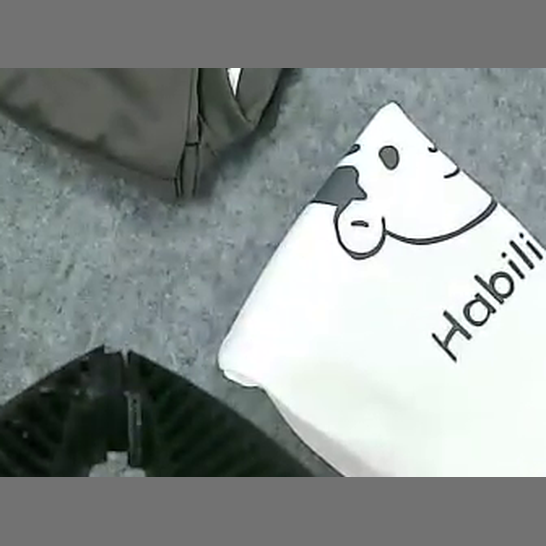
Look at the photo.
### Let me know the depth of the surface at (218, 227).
approximately 30.4 centimeters

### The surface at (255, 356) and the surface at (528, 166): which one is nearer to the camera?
the surface at (255, 356)

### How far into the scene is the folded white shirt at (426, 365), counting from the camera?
approximately 32.6 centimeters

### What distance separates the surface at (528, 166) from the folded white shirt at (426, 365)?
approximately 11.6 centimeters

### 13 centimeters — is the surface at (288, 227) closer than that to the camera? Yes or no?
no

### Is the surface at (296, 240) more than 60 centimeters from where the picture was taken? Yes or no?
no

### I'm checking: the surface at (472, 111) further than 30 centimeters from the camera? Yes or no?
yes

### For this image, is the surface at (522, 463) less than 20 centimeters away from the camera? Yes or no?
no

